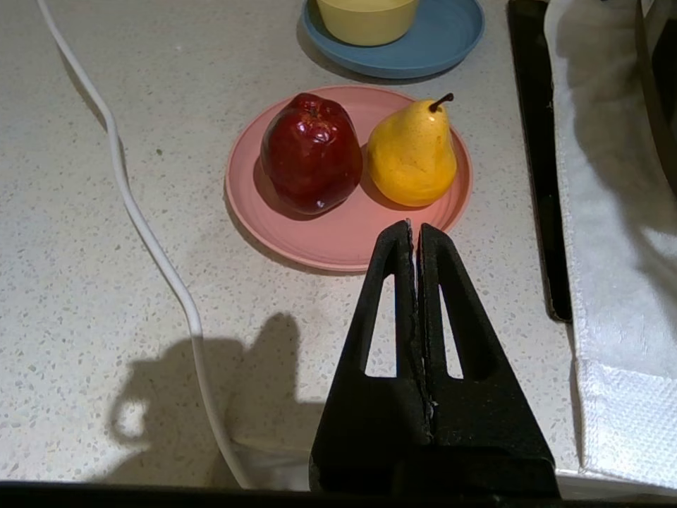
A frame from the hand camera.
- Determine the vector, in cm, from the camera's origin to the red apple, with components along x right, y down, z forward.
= (-3.7, -7.1, 31.3)
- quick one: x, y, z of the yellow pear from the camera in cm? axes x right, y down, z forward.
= (3.1, -8.1, 33.2)
